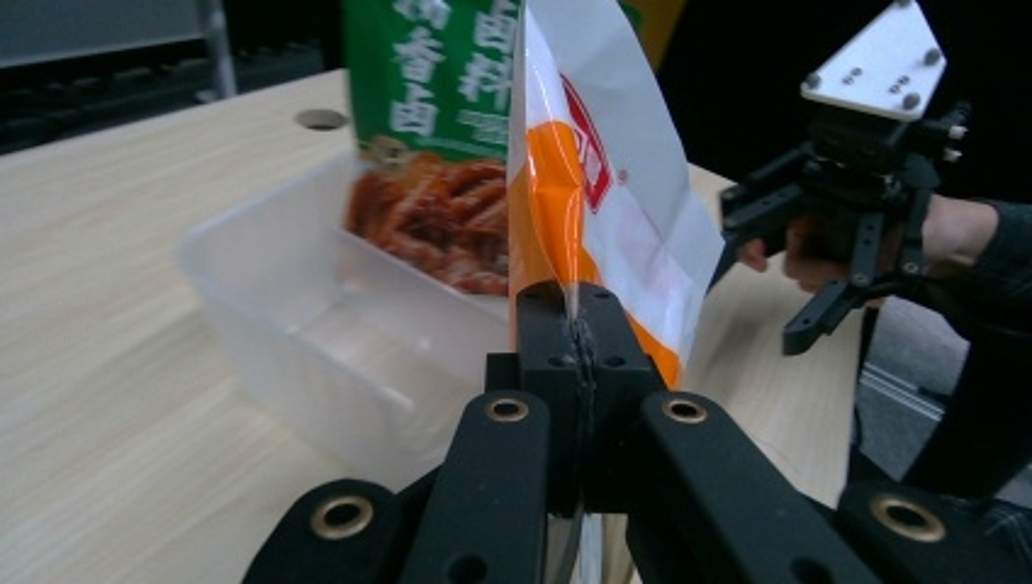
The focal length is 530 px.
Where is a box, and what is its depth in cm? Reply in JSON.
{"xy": [359, 344], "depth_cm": 31.7}
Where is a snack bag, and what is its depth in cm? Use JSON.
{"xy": [612, 225], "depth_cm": 15.0}
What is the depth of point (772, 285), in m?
0.451
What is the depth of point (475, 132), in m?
0.284
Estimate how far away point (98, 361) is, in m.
0.277
